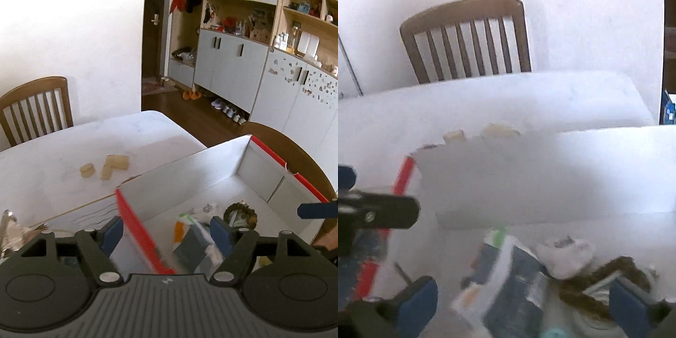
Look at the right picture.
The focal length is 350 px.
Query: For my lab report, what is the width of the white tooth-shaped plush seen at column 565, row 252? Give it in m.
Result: 0.050 m, roughly.
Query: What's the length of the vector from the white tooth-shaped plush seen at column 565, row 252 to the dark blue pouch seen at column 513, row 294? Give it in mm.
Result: I get 60 mm.
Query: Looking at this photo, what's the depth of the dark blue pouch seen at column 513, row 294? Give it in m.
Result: The camera is 0.273 m from the dark blue pouch seen at column 513, row 294.
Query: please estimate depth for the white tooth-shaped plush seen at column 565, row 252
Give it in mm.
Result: Close to 301 mm.
